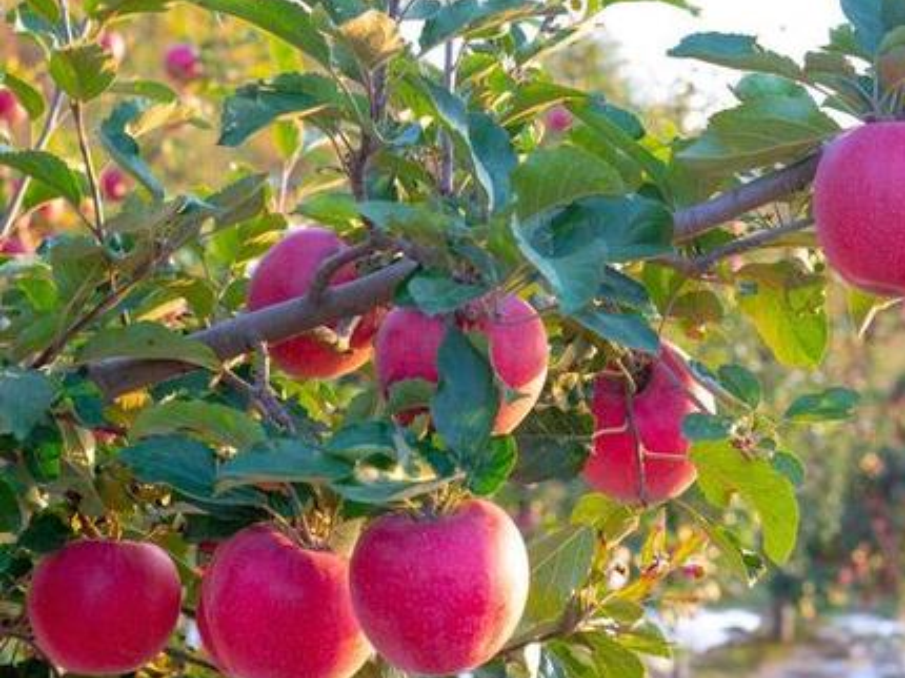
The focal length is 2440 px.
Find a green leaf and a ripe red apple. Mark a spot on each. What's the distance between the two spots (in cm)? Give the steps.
Green leaf: pixel (148, 346), depth ≈ 116.4 cm
Ripe red apple: pixel (440, 586), depth ≈ 107.9 cm
Difference across the image ≈ 18.0 cm
Depth difference = 116.4 − 107.9 = 8.5 cm
Total distance = √(difference across the image² + depth difference²) = √(18.0² + 8.5²) = 19.9 cm
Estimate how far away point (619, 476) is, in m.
1.31
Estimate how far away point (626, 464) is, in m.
1.30
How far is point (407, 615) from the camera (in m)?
1.08
